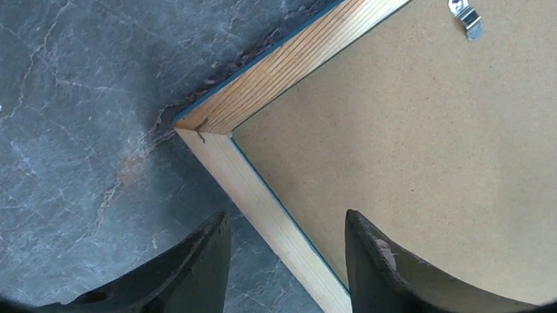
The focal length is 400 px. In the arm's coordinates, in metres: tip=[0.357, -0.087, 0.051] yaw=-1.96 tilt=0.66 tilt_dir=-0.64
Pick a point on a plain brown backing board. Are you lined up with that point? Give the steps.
Plain brown backing board: at (491, 142)
Where the gripper would land if lowered straight down: (277, 203)
Error right in the picture: about 0.110 m
Error up in the picture: about 0.019 m
Picture right, in the arm's axes = (cos(yaw), sin(yaw)) = (cos(-1.96), sin(-1.96)) = (-0.379, -0.925)
Picture up, in the arm's axes = (-sin(yaw), cos(yaw)) = (0.925, -0.379)
Move = error right * picture right + error up * picture up = 0.110 * (-0.379, -0.925) + 0.019 * (0.925, -0.379) = (-0.024, -0.109) m
Goal = tip + move = (0.357, -0.087) + (-0.024, -0.109) = (0.333, -0.196) m
Length of the move = sqrt((-0.024)^2 + (-0.109)^2) = 0.112 m
Lined up (within 0.02 m)? 0.112 >= 0.02, so no
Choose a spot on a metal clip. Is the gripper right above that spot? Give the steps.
Metal clip: at (464, 12)
Where the gripper would land if lowered straight down: (277, 203)
Error right in the picture: about 0.087 m
Error up in the picture: about 0.079 m
Picture right, in the arm's axes = (cos(yaw), sin(yaw)) = (cos(-1.96), sin(-1.96)) = (-0.379, -0.925)
Picture up, in the arm's axes = (-sin(yaw), cos(yaw)) = (0.925, -0.379)
Move = error right * picture right + error up * picture up = 0.087 * (-0.379, -0.925) + 0.079 * (0.925, -0.379) = (0.040, -0.110) m
Goal = tip + move = (0.357, -0.087) + (0.040, -0.110) = (0.397, -0.197) m
Length of the move = sqrt(0.040^2 + (-0.110)^2) = 0.117 m
Lined up (within 0.02 m)? 0.117 >= 0.02, so no
